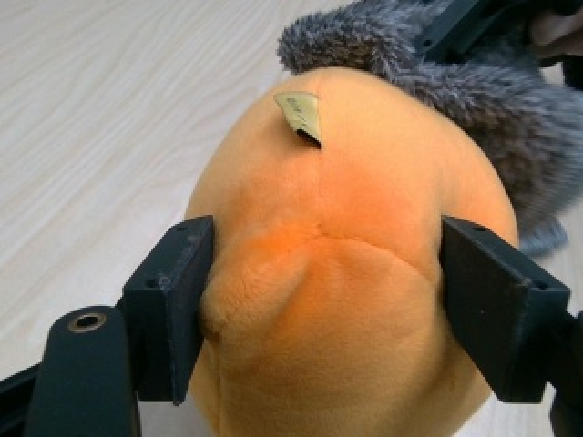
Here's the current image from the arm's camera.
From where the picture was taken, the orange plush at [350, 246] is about 7.8 cm away.
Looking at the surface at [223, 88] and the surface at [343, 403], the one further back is the surface at [223, 88].
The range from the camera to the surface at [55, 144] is 25.1 cm.
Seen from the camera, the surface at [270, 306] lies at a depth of 7.6 cm.
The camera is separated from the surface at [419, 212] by 8.2 cm.
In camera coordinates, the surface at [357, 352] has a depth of 7.7 cm.
